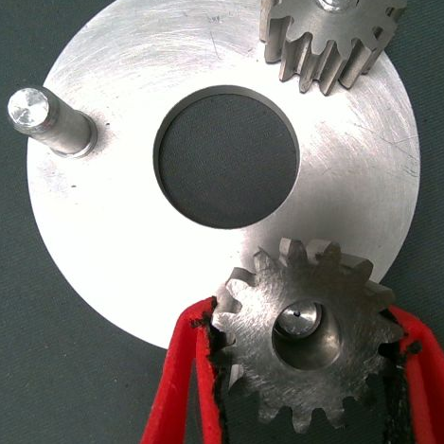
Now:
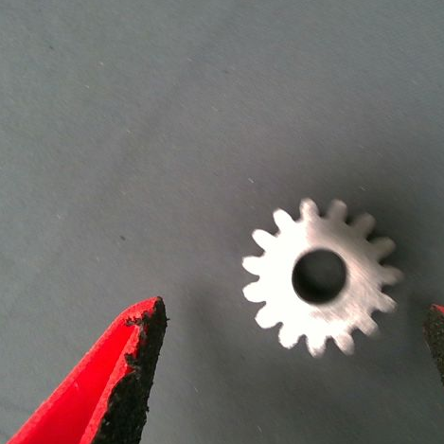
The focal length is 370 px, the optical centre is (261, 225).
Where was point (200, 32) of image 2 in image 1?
out of view
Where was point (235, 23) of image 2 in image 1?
out of view
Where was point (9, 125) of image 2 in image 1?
out of view
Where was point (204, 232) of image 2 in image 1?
out of view
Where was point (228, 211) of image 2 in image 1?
out of view
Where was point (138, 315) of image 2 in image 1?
on the gripper
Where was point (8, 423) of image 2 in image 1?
out of view
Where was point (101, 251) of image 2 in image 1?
out of view
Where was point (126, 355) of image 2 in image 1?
on the gripper
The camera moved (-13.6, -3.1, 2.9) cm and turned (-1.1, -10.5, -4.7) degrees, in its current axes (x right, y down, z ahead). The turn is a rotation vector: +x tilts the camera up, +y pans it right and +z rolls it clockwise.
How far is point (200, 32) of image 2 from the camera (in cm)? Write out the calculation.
In image 1: out of view, so can't triangulate
Depth ≈ 12.7 cm
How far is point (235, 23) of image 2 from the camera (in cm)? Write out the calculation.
In image 1: out of view, so can't triangulate
Depth ≈ 12.5 cm
